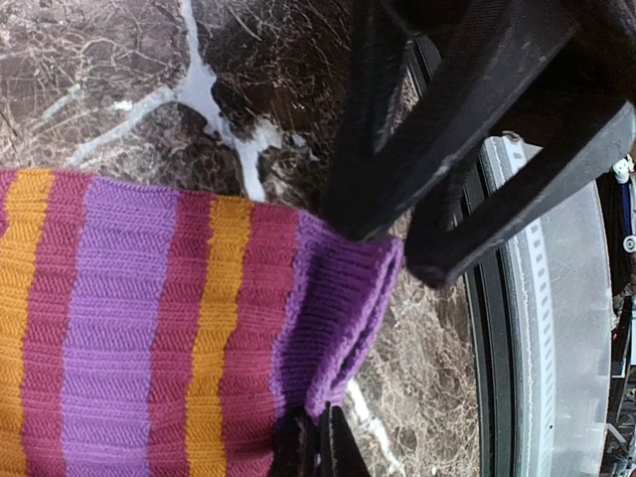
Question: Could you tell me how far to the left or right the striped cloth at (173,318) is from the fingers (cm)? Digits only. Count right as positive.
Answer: -3.6

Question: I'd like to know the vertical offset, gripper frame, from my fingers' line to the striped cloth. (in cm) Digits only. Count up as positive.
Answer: 3.8

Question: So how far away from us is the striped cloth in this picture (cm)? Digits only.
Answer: 7.7

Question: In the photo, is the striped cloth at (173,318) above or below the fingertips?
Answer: above

